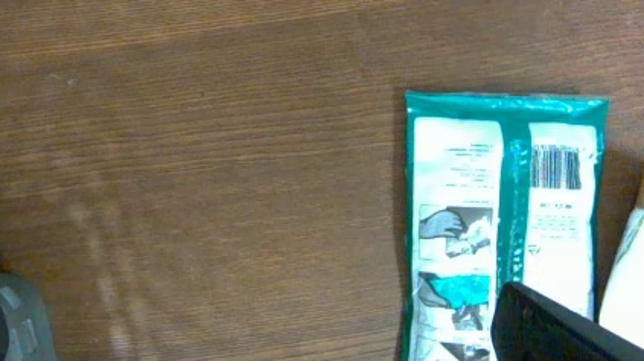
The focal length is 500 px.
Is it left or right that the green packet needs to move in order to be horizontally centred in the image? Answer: Left.
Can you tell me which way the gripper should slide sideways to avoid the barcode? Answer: Left.
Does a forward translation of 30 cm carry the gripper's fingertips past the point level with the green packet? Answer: Yes.
